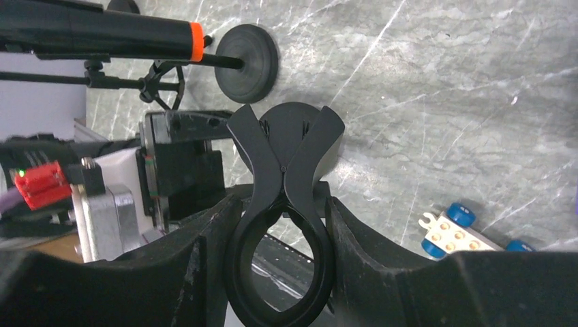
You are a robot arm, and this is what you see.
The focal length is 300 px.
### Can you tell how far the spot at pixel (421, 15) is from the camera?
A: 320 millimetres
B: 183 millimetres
A

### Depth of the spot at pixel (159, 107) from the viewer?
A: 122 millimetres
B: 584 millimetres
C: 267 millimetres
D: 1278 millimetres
B

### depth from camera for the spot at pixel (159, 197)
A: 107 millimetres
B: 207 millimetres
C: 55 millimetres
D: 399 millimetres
B

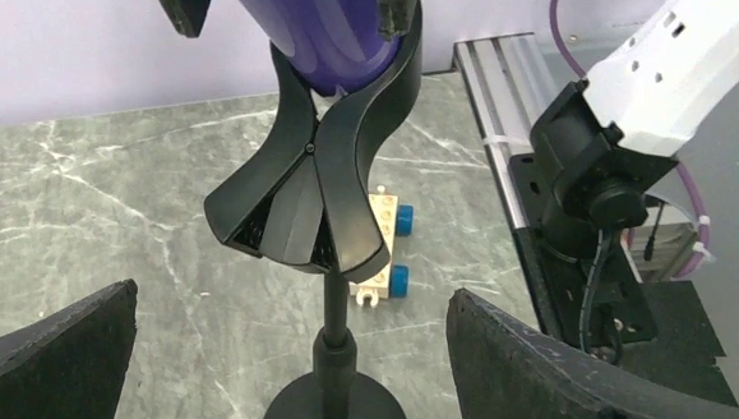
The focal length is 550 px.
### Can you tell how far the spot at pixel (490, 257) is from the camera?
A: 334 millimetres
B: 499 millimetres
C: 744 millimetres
B

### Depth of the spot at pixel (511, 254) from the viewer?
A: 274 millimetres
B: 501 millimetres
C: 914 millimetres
B

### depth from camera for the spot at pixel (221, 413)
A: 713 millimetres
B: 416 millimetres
B

